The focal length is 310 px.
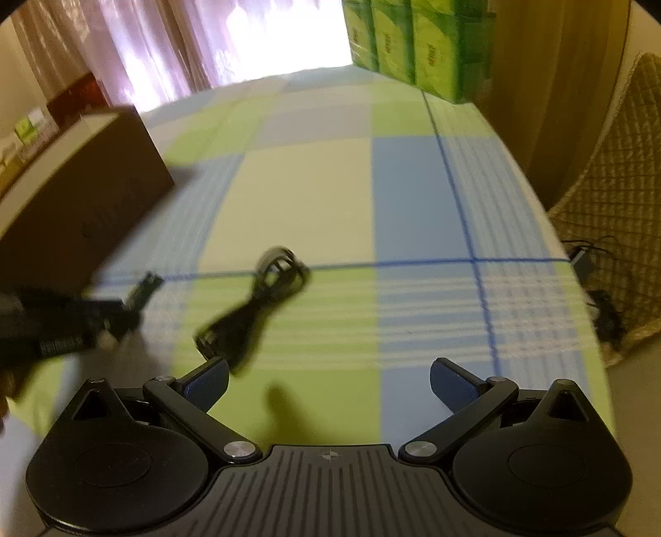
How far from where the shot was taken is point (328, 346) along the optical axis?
0.197 meters

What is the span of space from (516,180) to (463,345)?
0.189 meters

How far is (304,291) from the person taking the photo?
0.221 meters

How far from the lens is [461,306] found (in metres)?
0.197

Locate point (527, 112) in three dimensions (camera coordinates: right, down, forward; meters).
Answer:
(0.442, -0.389, 0.506)

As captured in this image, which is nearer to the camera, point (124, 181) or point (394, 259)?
point (394, 259)

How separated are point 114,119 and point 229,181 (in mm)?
148

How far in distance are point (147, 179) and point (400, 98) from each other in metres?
0.339

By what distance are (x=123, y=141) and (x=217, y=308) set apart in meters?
0.206

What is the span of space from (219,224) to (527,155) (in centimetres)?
72.8

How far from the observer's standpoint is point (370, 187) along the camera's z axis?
0.270m

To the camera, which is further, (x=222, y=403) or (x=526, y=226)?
(x=526, y=226)

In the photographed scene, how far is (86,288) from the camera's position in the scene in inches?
10.32

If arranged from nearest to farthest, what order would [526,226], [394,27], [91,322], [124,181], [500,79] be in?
[91,322] → [526,226] → [124,181] → [394,27] → [500,79]

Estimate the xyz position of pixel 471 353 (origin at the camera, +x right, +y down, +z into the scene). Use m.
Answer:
(0.090, 0.044, 0.179)

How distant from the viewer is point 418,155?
288 millimetres

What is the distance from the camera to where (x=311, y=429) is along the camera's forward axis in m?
0.169

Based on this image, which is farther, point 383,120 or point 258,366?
point 383,120

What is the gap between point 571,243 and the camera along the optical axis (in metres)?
0.481

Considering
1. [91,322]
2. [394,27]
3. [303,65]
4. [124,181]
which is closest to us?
[91,322]

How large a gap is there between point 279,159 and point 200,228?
0.114 meters

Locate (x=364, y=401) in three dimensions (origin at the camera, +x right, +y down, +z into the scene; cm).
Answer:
(2.0, 6.9, 17.4)

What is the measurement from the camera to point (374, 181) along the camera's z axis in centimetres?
27.5
